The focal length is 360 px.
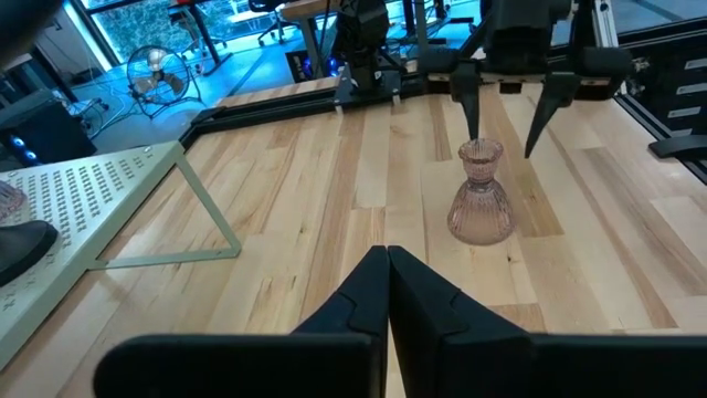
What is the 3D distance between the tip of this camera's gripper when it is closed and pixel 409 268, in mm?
22

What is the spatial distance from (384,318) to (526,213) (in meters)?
0.367

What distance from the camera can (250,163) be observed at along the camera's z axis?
623mm

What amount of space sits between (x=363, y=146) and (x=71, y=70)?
5251 millimetres

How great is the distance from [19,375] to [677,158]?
750 mm

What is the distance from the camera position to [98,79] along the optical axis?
4423mm

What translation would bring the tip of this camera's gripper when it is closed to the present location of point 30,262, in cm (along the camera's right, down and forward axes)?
(-23.2, 2.2, 13.2)

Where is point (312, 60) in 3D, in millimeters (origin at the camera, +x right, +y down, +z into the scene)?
(-249, -813, 2032)

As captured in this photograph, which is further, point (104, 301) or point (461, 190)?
point (104, 301)

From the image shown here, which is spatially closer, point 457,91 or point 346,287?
point 346,287

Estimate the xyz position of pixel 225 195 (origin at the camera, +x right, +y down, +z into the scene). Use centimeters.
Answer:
(-20.3, -1.2, 55.9)

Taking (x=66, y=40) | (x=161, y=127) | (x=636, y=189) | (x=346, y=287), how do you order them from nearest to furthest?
(x=346, y=287) < (x=636, y=189) < (x=161, y=127) < (x=66, y=40)

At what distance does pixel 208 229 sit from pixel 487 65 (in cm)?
40.6

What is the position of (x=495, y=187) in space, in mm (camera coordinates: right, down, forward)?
(148, -17, 378)

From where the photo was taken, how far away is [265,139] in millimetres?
681

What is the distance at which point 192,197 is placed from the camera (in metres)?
0.576

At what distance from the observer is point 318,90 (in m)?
0.753

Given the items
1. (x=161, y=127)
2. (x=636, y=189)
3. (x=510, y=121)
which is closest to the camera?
(x=636, y=189)

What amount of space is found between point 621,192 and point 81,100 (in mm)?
5319

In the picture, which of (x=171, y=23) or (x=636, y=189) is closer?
(x=636, y=189)

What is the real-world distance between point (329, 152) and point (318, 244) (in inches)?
8.31

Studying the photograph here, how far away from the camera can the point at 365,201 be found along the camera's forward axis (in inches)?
18.35

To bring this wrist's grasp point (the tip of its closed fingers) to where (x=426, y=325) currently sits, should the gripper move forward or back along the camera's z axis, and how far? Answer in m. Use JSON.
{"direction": "back", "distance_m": 0.044}

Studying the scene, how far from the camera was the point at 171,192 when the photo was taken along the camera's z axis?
1.977 feet

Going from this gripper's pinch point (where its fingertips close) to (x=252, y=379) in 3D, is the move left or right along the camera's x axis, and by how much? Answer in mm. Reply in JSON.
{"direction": "left", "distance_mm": 21}

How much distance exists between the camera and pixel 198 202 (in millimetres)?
560

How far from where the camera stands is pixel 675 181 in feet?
1.213
